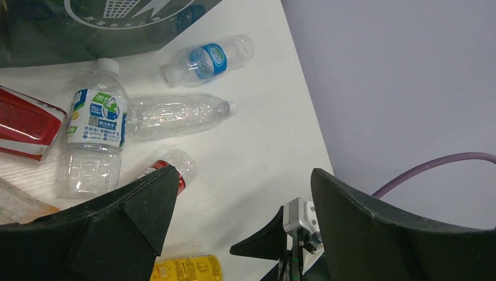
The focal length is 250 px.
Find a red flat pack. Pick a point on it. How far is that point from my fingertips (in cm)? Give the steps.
Where the fingertips would meet: pixel (243, 171), depth ≈ 14.9 cm
Red flat pack: pixel (24, 123), depth ≈ 26.8 cm
Forward = object depth - fingertip depth = 26.8 - 14.9 = 11.9 cm
Right of the fingertips ≈ -23.8 cm
Down from the fingertips ≈ -3.8 cm
Total distance = √(forward² + right² + down²) = √(11.9² + (-23.8)² + (-3.8)²) = 26.9 cm
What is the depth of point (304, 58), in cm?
83.5
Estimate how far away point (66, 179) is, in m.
0.292
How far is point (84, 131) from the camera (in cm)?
30.6
